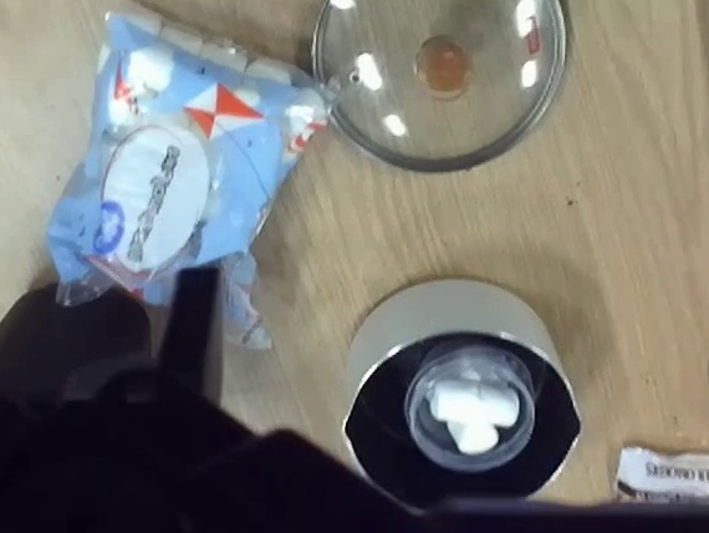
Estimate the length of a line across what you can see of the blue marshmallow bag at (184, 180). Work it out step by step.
Actual size ≈ 19.9 cm
Edge pixels: (153, 303), (221, 41)
Size in the image = √((221 - 153)² + (303 - 41)²) = 271 px
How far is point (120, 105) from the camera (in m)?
0.604
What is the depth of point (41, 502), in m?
0.108
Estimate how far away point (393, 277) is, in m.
0.704
